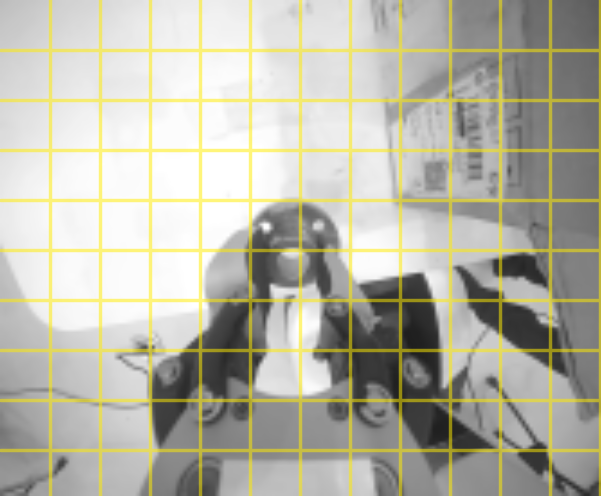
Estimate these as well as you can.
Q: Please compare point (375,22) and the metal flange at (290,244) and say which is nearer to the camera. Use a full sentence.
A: Of point (375,22) and the metal flange at (290,244), nearest the camera position is the metal flange at (290,244).
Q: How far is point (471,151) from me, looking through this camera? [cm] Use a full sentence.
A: The camera's distance to point (471,151) comes out to 15.2 cm.
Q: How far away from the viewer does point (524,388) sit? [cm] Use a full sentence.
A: Looking through the camera, point (524,388) is about 131.7 cm away.
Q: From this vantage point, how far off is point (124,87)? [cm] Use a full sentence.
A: Point (124,87) has a depth from the camera of 21.9 cm.
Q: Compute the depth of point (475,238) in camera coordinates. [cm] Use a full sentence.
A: Point (475,238) sits 30.5 cm from the camera.
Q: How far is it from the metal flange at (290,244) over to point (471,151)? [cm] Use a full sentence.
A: Taking depth into account, the metal flange at (290,244) and point (471,151) are 14.8 cm apart.
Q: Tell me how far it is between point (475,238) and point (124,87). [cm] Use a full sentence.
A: The segment joining point (475,238) and point (124,87) has a length of 46.8 cm.
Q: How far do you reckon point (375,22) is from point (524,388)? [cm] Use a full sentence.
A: Point (524,388) lies at a distance from point (375,22) of about 213.7 cm.
